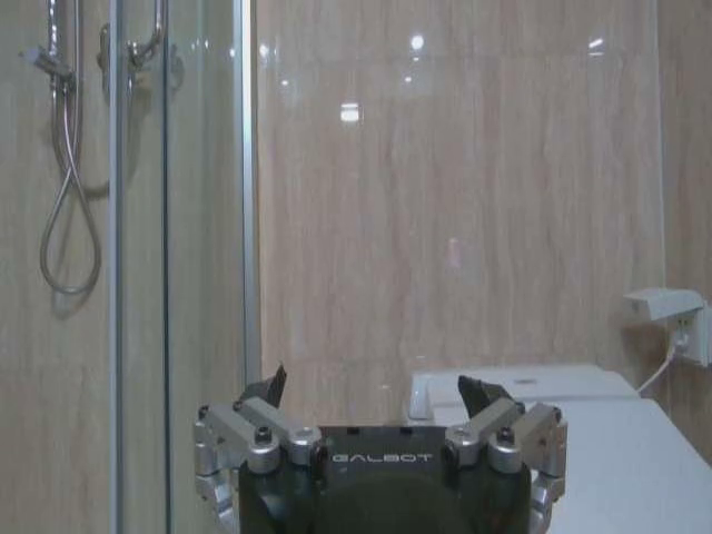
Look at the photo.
Looking through the camera, pixel [80, 204] is about 0.894 m away.
Pixel [429, 257] sits 0.917 m from the camera.
The distance from the camera to pixel [237, 381] is 0.805 m.
Seen from the camera, pixel [379, 302] lies at a depth of 0.908 m.
In camera coordinates, pixel [615, 226] has a depth of 0.881 m.
Pixel [425, 267] is at a depth of 0.915 m.
